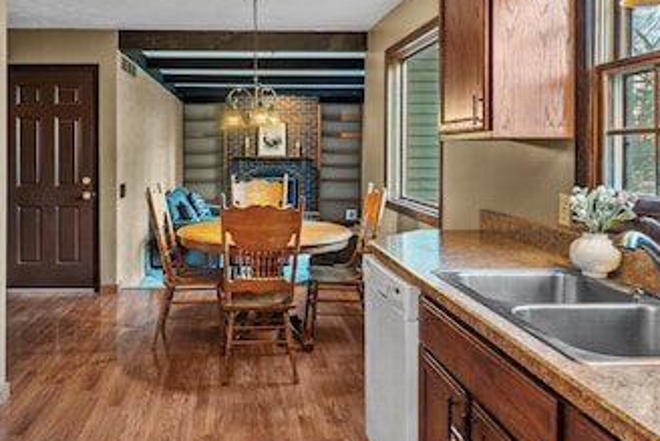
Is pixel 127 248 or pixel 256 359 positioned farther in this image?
pixel 127 248

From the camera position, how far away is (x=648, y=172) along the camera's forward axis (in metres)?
2.14

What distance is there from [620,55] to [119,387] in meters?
2.89

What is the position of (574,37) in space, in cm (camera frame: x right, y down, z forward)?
(89, -69, 231)

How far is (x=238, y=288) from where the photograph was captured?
3580 millimetres

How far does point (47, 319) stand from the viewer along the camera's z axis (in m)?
4.58

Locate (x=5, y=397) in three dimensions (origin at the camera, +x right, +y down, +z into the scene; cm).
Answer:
(-171, 92, 309)

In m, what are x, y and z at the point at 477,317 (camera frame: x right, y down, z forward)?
(0.35, 0.23, 1.56)

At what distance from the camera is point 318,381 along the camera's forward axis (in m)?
3.56

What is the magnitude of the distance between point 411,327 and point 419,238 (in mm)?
881

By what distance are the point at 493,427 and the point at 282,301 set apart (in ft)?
7.21

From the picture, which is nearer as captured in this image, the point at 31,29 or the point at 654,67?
the point at 654,67

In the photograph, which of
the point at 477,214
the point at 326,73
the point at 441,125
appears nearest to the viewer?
the point at 441,125

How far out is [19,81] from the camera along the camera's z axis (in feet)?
16.9

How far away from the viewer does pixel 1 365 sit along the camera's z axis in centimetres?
307

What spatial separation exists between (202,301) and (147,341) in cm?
100

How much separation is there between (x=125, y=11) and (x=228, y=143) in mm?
5137

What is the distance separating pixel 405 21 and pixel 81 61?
2897 millimetres

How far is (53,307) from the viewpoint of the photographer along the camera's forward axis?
4.92m

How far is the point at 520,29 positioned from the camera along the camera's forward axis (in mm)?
2262

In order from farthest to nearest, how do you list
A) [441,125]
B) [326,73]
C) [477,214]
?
[326,73], [477,214], [441,125]

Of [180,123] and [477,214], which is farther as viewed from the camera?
[180,123]

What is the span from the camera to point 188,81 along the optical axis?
842cm
